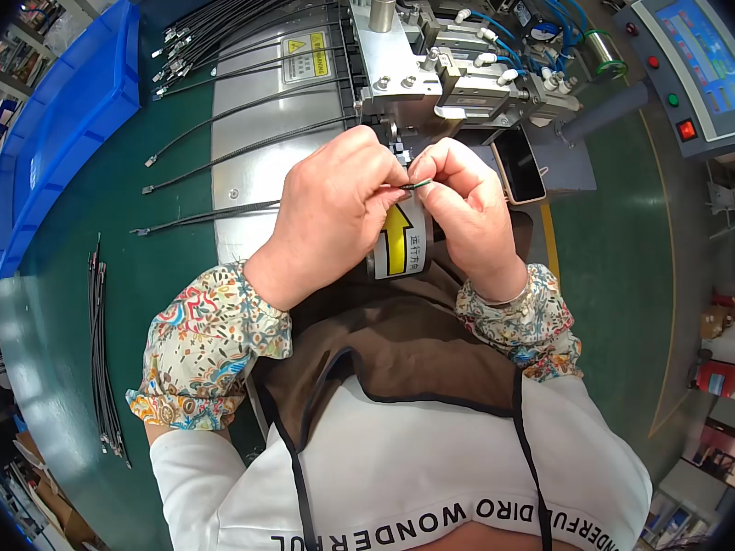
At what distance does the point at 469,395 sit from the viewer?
0.19 metres

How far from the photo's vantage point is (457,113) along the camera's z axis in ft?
0.75

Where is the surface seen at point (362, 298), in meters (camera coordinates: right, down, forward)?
(-0.009, 0.040, 0.505)

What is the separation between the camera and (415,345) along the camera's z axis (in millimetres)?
256

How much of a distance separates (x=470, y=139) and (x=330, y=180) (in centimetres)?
36.0

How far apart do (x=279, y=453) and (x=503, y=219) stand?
22.8 centimetres

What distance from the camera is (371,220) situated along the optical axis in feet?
0.61

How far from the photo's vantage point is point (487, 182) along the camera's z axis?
17.4 cm

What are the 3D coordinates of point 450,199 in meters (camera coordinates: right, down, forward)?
(0.053, -0.049, 0.170)

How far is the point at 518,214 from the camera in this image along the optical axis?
1.856ft

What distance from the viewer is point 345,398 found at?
0.674 ft

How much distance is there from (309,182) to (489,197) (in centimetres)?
11.7

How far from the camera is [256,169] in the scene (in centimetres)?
25.7

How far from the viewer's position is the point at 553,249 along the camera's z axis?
115.2 cm

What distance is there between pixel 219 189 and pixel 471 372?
297 millimetres

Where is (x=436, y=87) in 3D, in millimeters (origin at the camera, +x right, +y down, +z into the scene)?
(55, -150, 184)
